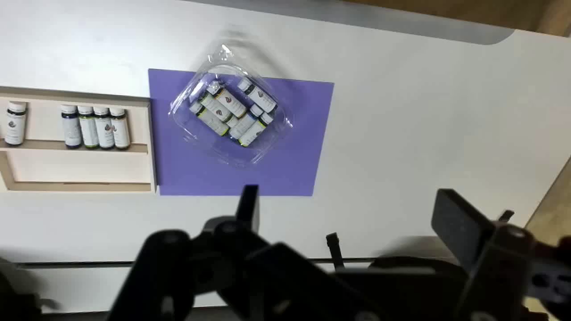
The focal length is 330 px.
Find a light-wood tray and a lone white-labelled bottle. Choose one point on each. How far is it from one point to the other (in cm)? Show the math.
Light-wood tray: pixel (80, 165), depth ≈ 61.4 cm
Lone white-labelled bottle: pixel (16, 123), depth ≈ 54.3 cm
Difference in the image plane ≈ 9.3 cm
Depth difference = 61.4 - 54.3 = 7.1 cm
Total distance = √(difference in the image plane² + depth difference²) = √(9.3² + 7.1²) = 11.7 cm
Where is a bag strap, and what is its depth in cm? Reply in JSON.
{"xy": [335, 252], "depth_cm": 84.1}
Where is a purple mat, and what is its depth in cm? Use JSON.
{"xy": [290, 169], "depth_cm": 70.2}
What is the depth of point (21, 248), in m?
0.684
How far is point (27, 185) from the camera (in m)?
0.608
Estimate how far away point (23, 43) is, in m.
0.500
